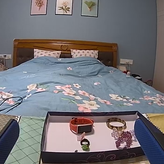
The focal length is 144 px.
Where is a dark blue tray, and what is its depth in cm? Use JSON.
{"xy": [91, 156], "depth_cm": 25.5}
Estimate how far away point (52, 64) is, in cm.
201.9
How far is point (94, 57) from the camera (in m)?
2.27
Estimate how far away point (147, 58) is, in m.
2.58
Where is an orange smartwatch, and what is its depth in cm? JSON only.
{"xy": [81, 125], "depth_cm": 36.5}
